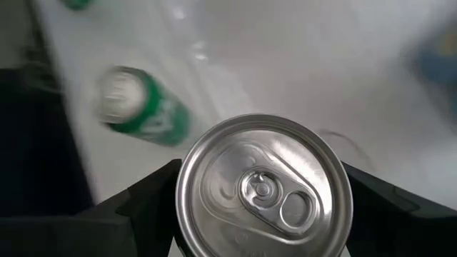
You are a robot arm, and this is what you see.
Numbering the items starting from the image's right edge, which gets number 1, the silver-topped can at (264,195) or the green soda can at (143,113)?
The silver-topped can.

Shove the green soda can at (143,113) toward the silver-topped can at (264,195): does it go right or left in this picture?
Right.

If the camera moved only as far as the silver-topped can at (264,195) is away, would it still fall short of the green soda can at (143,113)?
Yes.

